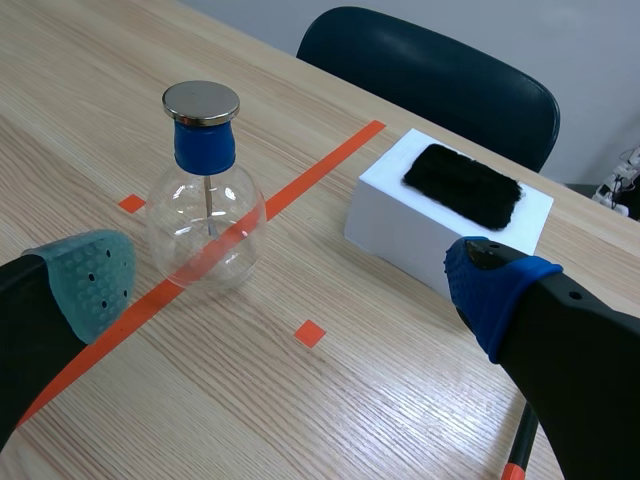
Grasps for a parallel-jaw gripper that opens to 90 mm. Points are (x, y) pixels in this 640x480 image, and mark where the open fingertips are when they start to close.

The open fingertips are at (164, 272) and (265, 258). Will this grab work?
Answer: No

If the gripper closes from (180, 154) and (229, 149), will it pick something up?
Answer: No

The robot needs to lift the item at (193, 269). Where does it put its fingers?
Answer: [[150, 154], [256, 150]]

